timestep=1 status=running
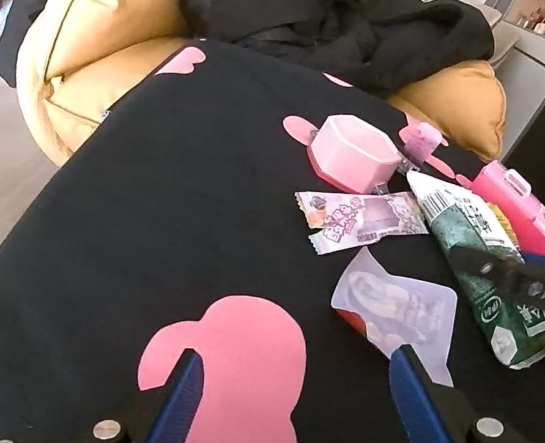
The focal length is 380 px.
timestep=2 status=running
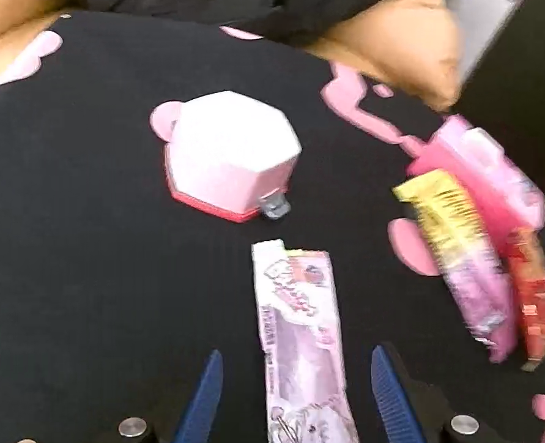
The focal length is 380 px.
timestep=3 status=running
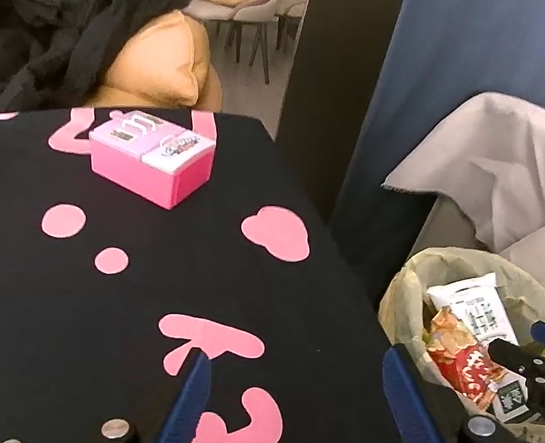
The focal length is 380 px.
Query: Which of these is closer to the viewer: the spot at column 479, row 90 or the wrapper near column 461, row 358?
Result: wrapper near column 461, row 358
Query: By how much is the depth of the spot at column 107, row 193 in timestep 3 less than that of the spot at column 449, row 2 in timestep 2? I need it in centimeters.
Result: 181.1
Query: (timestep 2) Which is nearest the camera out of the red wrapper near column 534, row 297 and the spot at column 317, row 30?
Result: red wrapper near column 534, row 297
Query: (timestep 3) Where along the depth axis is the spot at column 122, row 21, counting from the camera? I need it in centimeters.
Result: 47.4
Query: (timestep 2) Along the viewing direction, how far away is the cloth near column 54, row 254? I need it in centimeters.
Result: 13.8
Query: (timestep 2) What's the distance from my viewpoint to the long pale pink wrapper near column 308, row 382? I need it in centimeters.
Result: 14.1
